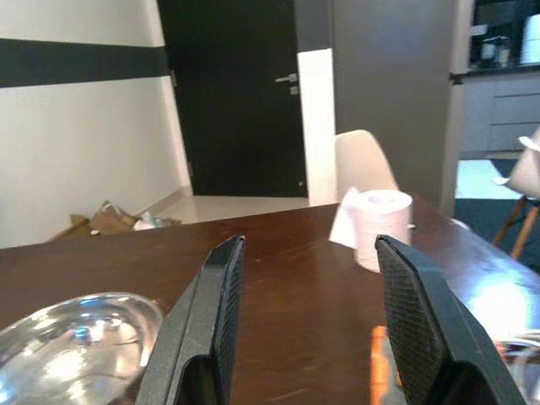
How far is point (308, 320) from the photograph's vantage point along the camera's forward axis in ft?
1.383

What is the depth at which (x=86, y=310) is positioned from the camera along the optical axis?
1.255 feet

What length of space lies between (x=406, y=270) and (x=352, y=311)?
0.366m

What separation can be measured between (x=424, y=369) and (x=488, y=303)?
41.3cm

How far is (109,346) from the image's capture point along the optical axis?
1.179ft

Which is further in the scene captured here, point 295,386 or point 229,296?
point 295,386

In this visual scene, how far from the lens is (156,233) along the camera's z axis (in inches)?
31.10

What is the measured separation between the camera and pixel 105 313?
0.381m

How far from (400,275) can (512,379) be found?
0.103ft

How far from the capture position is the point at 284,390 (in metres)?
0.326

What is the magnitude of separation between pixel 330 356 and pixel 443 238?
325 millimetres

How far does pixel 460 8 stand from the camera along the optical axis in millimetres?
1223

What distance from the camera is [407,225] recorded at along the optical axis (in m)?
0.488

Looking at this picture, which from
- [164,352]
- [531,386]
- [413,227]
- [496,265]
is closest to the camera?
[164,352]

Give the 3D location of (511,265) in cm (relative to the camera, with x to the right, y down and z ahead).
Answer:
(32.4, 8.4, 48.4)

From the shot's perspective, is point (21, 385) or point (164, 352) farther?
point (21, 385)

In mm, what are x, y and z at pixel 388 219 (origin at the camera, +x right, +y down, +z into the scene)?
(156, 22, 473)

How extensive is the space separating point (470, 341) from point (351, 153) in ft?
3.829

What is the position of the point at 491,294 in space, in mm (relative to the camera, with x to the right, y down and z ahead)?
(264, 110, 431)

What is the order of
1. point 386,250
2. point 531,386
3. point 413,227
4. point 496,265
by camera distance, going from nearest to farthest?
1. point 386,250
2. point 531,386
3. point 496,265
4. point 413,227

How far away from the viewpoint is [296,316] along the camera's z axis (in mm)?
433

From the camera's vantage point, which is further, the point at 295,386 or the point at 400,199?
the point at 400,199
